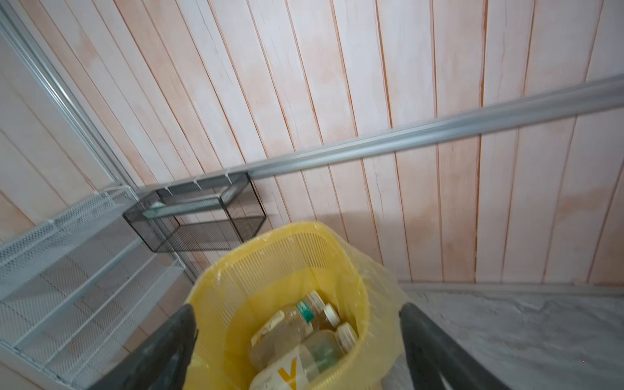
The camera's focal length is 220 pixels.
**the depth at point 292,361? Give it in cm.**
About 33.6 cm

**Does point 292,270 lie beyond 100 cm of the camera?**
No

**How much distance separates the camera from the bin seen at 296,277? Give it in cm.**
About 44.7 cm

